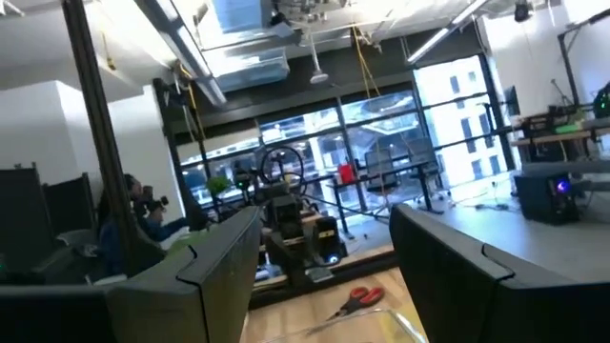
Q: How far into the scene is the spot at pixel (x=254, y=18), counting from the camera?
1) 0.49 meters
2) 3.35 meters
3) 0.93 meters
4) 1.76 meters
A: 2
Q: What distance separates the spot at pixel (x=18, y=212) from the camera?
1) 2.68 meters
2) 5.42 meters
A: 1
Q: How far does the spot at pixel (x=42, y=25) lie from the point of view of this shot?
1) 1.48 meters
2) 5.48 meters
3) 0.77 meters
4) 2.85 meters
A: 4
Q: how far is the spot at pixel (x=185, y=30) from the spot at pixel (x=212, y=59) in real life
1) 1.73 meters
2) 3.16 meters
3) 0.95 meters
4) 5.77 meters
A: 3
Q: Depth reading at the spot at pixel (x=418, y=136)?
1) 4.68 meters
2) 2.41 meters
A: 1
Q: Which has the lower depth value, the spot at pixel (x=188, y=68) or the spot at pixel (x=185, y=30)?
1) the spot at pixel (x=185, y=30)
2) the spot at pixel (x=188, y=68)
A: 1
